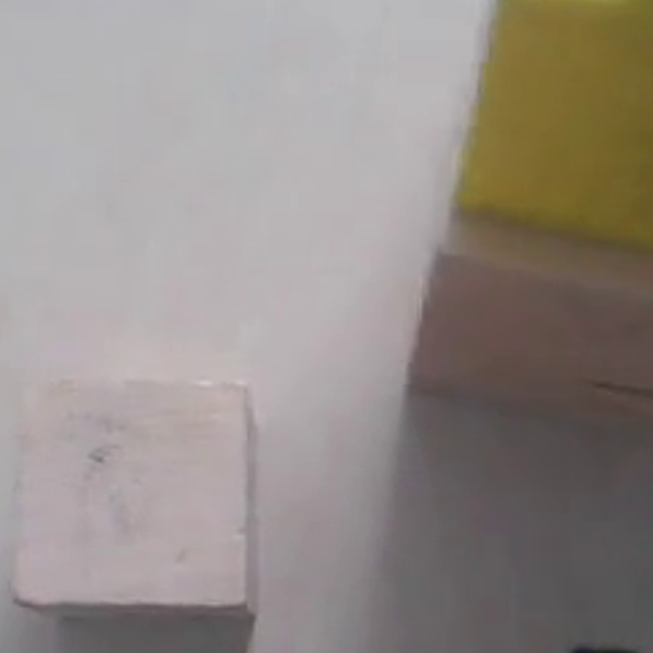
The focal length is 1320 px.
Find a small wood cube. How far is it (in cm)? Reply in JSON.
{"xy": [133, 490], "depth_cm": 22.6}
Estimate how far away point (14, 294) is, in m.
0.279
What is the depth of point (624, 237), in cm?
18.2
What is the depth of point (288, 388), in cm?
26.9
